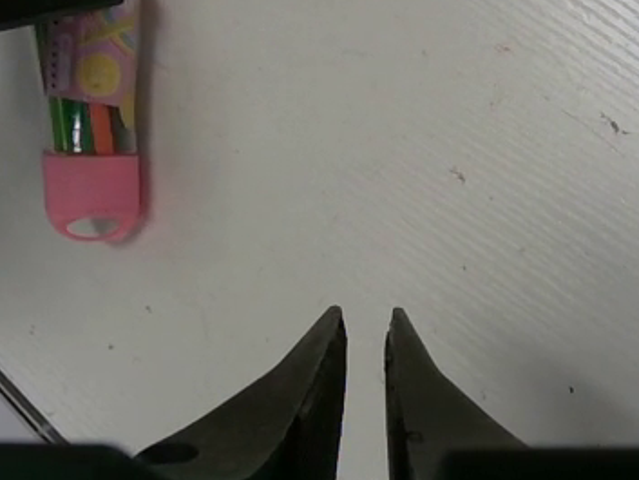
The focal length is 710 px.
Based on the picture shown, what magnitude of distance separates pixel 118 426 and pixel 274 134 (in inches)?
7.12

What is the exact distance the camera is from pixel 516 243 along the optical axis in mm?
269

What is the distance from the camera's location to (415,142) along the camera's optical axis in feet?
0.943

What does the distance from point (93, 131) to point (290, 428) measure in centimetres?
27.7

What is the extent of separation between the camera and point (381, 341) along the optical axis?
30.2cm

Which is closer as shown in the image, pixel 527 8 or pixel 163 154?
pixel 527 8

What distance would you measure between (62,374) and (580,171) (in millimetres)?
298

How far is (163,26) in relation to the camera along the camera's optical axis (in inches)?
13.78

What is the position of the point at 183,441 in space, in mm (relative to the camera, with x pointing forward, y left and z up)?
(83, 15, -23)

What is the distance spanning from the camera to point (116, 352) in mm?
383

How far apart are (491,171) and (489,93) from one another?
0.030 m

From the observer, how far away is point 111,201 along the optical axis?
1.123 feet

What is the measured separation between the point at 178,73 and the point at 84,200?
0.243 ft

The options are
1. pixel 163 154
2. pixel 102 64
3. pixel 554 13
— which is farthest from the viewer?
pixel 163 154

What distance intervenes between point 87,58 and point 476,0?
0.568 feet

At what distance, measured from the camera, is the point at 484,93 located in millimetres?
271

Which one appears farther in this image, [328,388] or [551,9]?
[551,9]

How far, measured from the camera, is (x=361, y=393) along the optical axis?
0.309 meters

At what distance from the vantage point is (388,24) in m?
0.290

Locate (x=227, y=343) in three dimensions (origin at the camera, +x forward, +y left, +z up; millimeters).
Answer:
(345, 43, -49)

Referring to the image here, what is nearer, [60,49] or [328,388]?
[328,388]

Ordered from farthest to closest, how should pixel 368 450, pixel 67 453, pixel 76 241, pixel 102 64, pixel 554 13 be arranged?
pixel 76 241 > pixel 102 64 > pixel 368 450 > pixel 554 13 > pixel 67 453

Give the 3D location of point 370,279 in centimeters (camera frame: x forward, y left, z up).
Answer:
(30.3, -2.2, -1.7)
